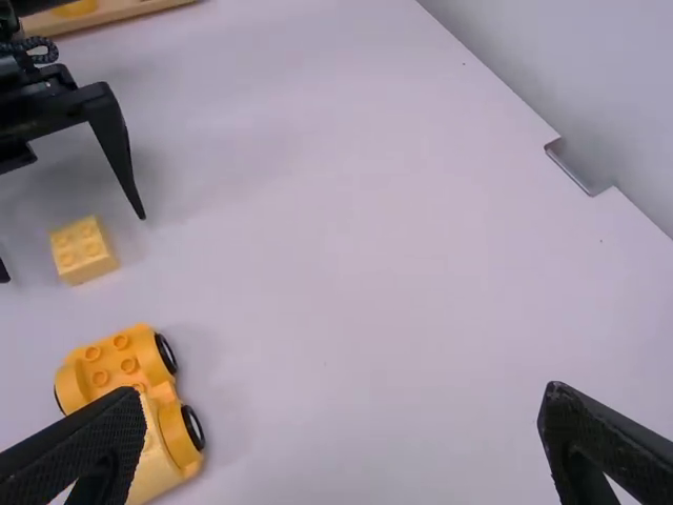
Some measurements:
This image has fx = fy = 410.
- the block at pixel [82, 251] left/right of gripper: left
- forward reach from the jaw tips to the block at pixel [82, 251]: 178 mm
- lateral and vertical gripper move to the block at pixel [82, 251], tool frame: 173 mm to the left and 44 mm down
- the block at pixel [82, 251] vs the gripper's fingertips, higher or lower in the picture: higher
